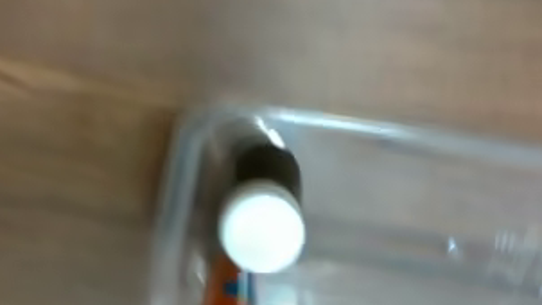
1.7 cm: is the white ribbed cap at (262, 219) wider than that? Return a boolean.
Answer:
True
